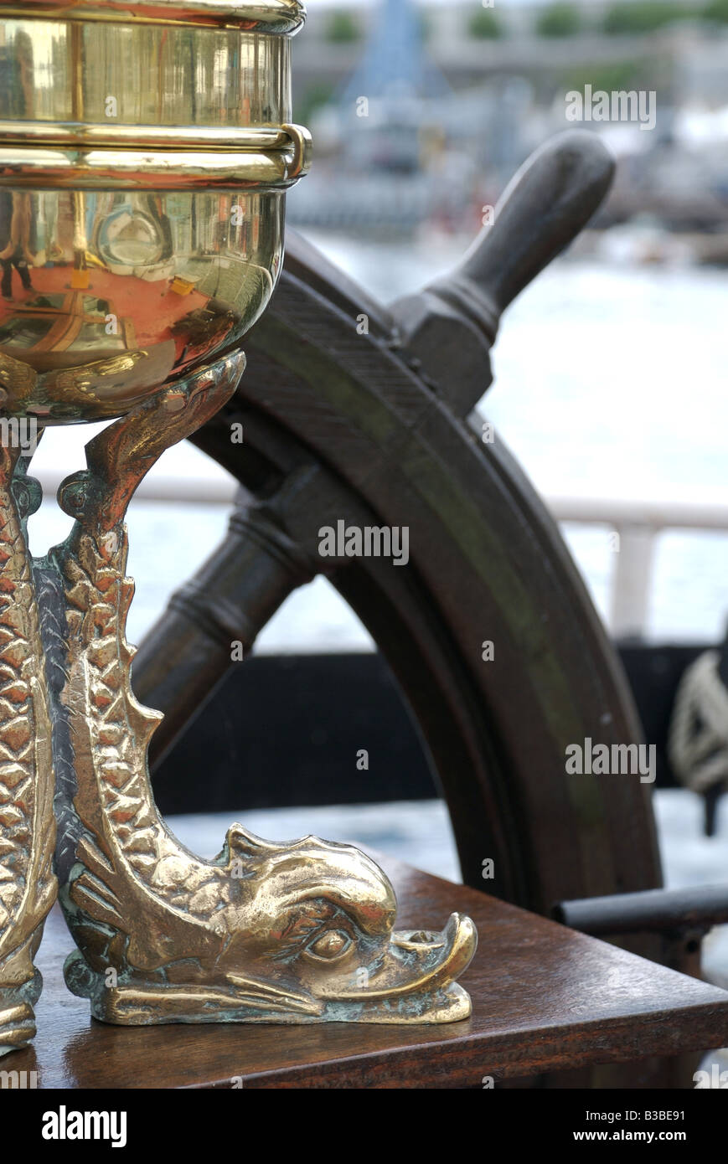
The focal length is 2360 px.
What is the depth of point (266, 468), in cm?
165.7
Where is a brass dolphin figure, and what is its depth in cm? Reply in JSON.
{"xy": [146, 873], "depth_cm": 128.6}
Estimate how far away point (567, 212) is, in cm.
167.7
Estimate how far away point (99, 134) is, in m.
1.14
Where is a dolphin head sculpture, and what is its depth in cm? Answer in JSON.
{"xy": [334, 937], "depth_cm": 129.4}
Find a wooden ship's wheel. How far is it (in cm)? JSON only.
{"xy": [460, 546], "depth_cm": 168.5}
